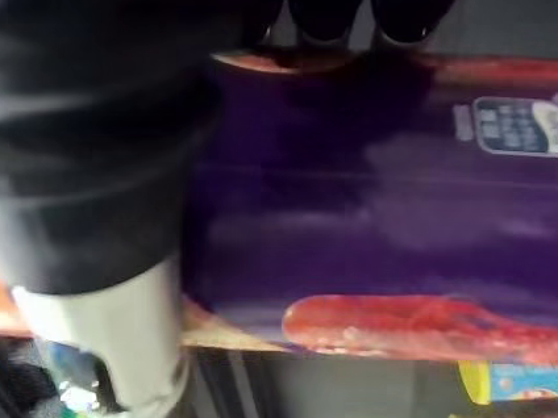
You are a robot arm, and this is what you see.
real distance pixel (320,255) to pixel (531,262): 4 centimeters
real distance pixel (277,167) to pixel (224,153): 1 centimeter
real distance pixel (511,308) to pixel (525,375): 36 centimeters
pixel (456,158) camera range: 8 centimeters
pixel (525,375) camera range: 37 centimeters
